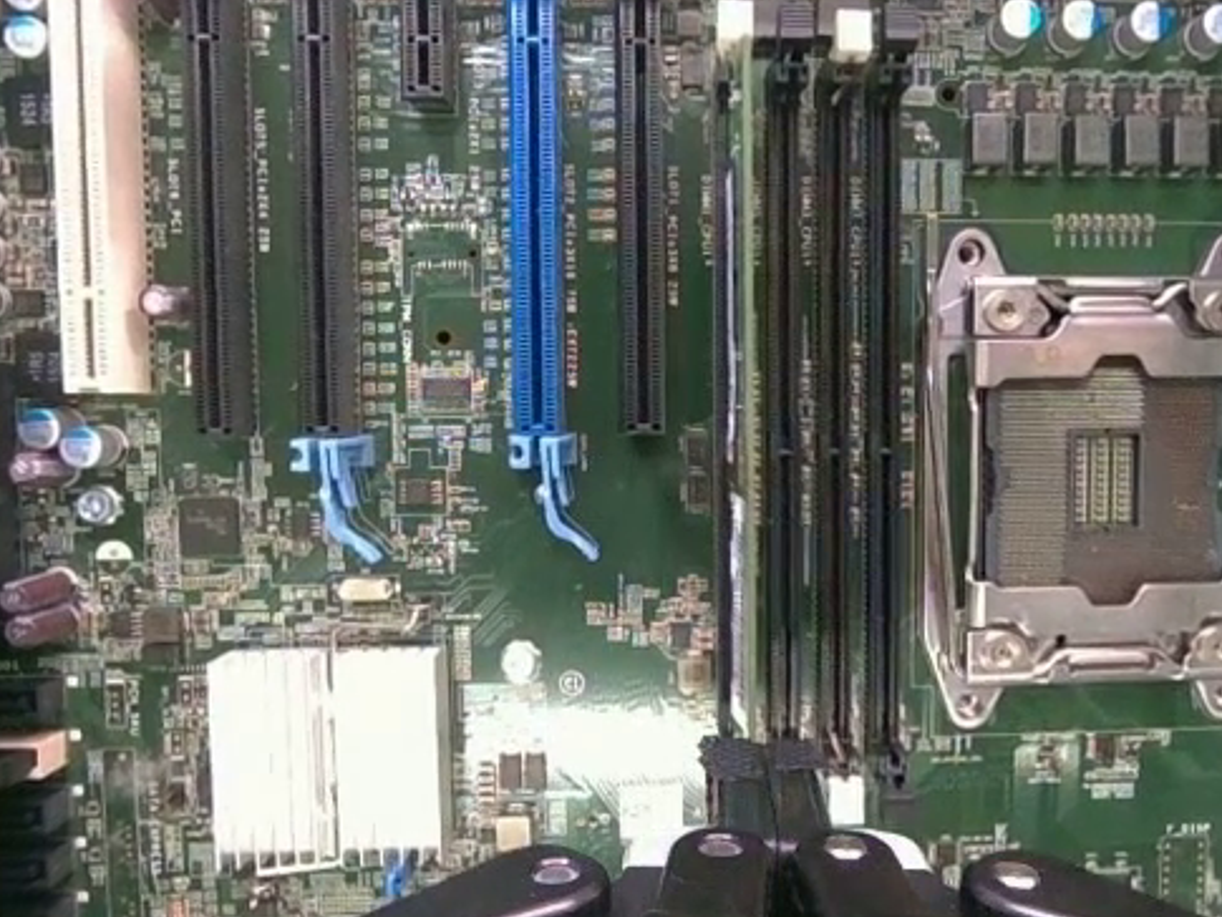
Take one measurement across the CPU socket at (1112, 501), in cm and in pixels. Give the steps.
Real size ≈ 8.4 cm
Edges: (1106, 279), (1118, 682)
Size in the image = √((1118 - 1106)² + (682 - 279)²) = 403 px
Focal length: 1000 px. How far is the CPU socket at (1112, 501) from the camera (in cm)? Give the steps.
Distance = focal length × real size / size in the image = 1000 × 8.4 / 403 = 20.8 cm
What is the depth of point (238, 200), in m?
0.195
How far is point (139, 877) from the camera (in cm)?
20.4
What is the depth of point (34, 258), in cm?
19.5
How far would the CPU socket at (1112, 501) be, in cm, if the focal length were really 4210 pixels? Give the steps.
Distance = focal length × real size / size in the image = 4210 × 8.4 / 403 = 87.8 cm
